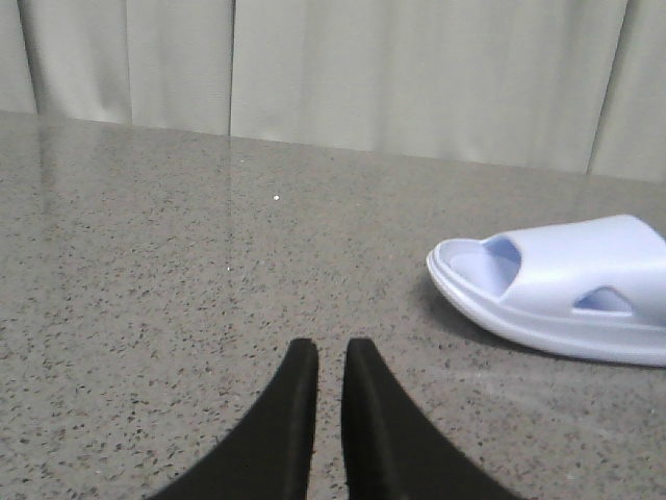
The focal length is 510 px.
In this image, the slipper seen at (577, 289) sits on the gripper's right.
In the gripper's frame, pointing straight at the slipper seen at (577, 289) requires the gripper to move down.
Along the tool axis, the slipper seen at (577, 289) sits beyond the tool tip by 14 centimetres.
